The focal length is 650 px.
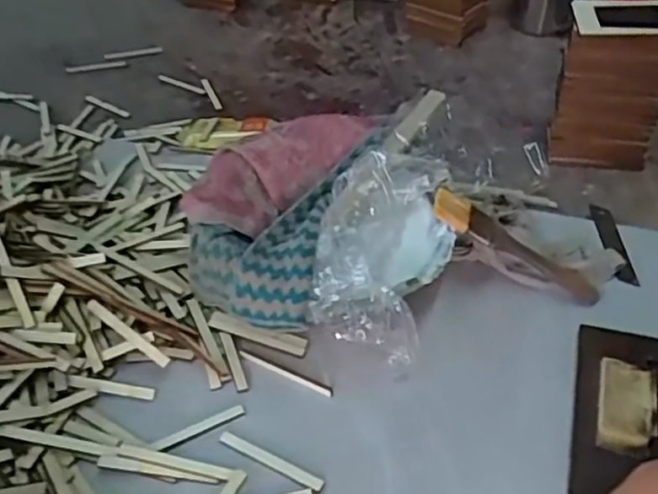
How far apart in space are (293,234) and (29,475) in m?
0.233

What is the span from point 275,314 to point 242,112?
0.402 metres

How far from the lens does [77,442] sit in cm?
43.5

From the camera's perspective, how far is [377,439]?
0.441m

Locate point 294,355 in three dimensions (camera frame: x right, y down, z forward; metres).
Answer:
(-0.026, 0.082, 0.496)

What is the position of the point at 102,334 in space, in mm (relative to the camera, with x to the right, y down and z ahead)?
(-170, 65, 490)

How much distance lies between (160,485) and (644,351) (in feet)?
1.148

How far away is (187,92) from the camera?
80.7 cm

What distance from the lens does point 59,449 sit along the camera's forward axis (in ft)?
1.419

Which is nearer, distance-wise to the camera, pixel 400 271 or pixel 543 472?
pixel 543 472

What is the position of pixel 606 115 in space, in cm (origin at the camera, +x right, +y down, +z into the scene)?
(26.8, -12.8, 63.3)

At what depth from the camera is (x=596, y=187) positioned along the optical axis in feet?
2.150

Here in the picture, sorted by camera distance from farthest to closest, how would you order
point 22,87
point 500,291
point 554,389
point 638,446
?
point 22,87, point 500,291, point 554,389, point 638,446

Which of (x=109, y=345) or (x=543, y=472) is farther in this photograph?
(x=109, y=345)

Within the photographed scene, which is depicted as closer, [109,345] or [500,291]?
[109,345]

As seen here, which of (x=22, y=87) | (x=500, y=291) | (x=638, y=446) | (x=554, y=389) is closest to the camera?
(x=638, y=446)

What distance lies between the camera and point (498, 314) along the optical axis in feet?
1.734

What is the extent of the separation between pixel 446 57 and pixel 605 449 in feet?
1.964

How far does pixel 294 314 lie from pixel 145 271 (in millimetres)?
168

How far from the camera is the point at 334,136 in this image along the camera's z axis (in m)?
0.558

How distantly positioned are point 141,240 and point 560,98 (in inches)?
16.20

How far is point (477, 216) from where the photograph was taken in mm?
522

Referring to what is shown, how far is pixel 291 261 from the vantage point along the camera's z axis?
445mm
